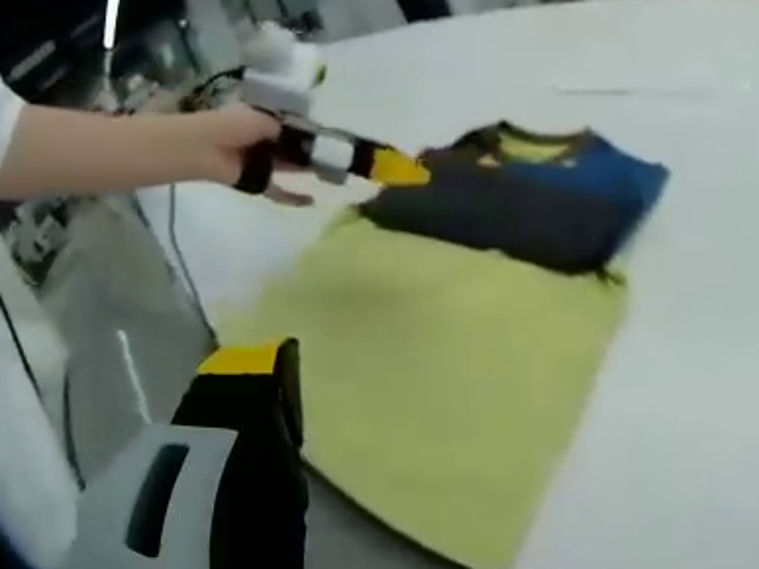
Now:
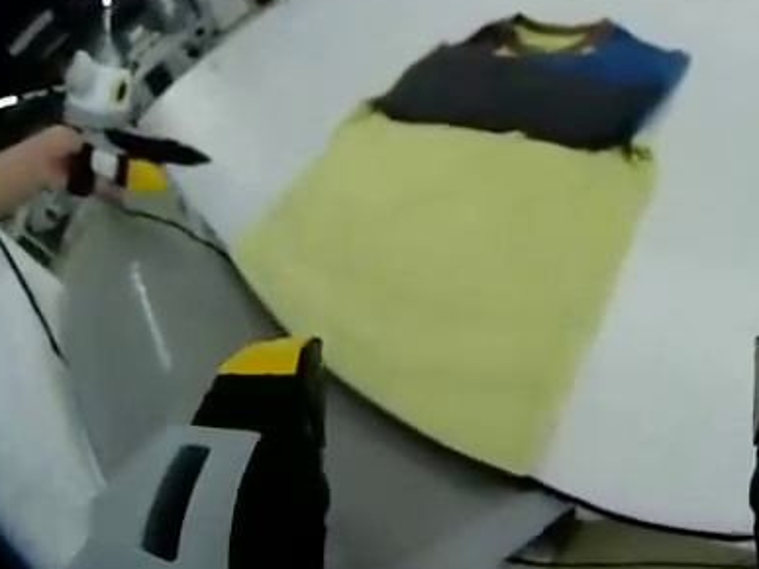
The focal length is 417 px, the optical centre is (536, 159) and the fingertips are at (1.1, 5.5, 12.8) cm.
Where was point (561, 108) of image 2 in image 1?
[541, 226]
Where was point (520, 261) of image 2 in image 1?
[496, 383]
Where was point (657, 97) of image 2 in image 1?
[635, 215]
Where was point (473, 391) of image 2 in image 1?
[447, 498]
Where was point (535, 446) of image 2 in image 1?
[507, 549]
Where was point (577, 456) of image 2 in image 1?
[549, 557]
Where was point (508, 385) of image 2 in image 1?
[481, 496]
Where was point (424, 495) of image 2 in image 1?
out of view
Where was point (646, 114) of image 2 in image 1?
[622, 235]
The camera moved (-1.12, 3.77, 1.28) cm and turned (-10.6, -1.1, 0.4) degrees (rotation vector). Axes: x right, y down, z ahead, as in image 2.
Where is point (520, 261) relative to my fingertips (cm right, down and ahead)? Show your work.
In image 1: (496, 383)
Lens distortion: too large to triangulate
Depth by eye ≈ 27.2 cm
Right of the camera ≈ -1.1 cm
Down from the camera ≈ 6.8 cm
From the fingertips = (right, down, depth) − fingertips = (-1.1, 6.8, 27.2) − (1.1, 5.5, 12.8) = (-2.2, 1.3, 14.4) cm
Would closing now pinch that exact spot? no
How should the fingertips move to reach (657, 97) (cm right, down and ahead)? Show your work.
In image 1: (635, 215)
Lens distortion: too large to triangulate
Depth by eye ≈ 35.3 cm
Right of the camera ≈ 10.7 cm
Down from the camera ≈ -5.5 cm
From the fingertips = (right, down, depth) − fingertips = (10.7, -5.5, 35.3) − (1.1, 5.5, 12.8) = (9.6, -11.0, 22.5) cm
Would closing now pinch that exact spot? no
